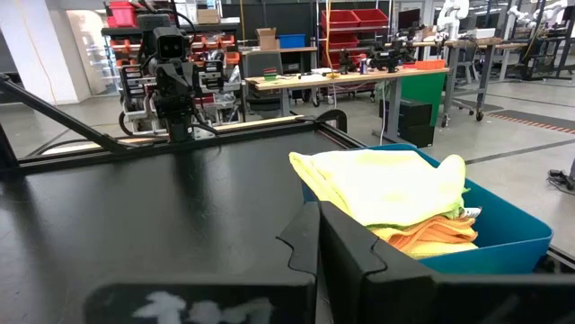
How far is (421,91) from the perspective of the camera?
292.3cm

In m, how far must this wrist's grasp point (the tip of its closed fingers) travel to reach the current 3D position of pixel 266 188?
0.38

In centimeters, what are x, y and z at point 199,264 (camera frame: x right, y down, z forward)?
(-9.9, 11.1, 32.6)

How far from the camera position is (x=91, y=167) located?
61.3cm

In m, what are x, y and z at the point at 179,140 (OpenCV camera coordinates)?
(-0.264, -0.059, 0.704)

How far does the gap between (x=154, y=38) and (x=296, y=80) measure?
181.5 cm

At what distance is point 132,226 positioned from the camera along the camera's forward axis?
0.40 meters

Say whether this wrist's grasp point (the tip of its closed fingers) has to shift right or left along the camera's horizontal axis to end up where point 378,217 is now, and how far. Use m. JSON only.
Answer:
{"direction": "right", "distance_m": 0.069}

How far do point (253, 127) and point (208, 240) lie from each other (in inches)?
18.28

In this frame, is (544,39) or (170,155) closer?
(170,155)

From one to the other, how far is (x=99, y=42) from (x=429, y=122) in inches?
203.32

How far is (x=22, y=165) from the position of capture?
615 mm

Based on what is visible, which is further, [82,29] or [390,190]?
[82,29]

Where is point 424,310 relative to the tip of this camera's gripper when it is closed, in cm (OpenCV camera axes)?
(0.7, 0.1, -7.1)

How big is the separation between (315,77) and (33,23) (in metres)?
4.48

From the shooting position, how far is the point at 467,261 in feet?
0.79

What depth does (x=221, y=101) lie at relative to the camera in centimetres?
215.6

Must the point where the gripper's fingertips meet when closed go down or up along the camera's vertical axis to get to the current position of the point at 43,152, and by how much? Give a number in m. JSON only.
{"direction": "up", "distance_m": 0.050}

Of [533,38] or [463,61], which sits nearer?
[463,61]

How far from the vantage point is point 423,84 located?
289.0cm

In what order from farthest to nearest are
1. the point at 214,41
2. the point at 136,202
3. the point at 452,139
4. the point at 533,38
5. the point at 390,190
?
1. the point at 533,38
2. the point at 452,139
3. the point at 214,41
4. the point at 136,202
5. the point at 390,190

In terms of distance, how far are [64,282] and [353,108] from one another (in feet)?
13.91

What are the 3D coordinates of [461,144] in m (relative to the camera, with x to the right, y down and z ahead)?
(1.696, -0.204, 2.835)

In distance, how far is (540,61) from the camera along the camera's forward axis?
473.8 centimetres

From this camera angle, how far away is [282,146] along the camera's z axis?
68.0 cm

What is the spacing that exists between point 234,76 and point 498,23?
4.43m

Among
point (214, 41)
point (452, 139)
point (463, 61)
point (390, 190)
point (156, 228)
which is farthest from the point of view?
point (463, 61)
